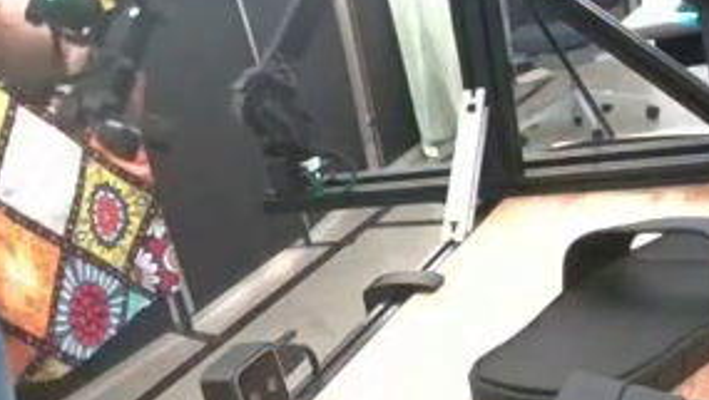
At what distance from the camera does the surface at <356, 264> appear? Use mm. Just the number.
3447

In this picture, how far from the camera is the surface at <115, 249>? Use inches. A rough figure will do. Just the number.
106

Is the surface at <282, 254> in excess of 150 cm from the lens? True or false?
True.

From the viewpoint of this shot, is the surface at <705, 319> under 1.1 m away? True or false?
True.

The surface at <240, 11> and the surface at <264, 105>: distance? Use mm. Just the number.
2465

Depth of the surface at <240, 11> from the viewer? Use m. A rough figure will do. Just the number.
3.27

